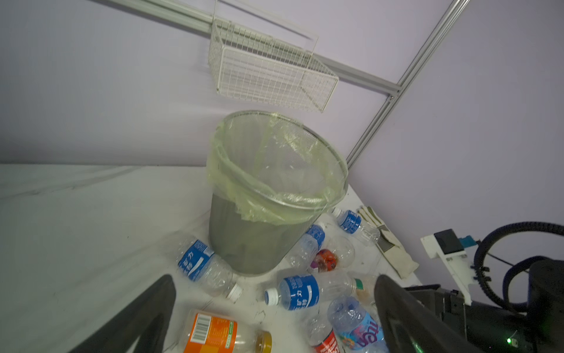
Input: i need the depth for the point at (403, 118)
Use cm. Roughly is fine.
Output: about 77 cm
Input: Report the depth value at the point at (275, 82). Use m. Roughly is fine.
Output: about 0.58 m
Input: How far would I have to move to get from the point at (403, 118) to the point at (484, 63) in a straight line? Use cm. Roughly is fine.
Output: about 24 cm
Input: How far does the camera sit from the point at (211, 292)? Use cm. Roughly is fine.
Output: about 41 cm
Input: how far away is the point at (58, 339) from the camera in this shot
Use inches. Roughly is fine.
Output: about 12 in
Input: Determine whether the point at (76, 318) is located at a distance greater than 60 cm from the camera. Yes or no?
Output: no
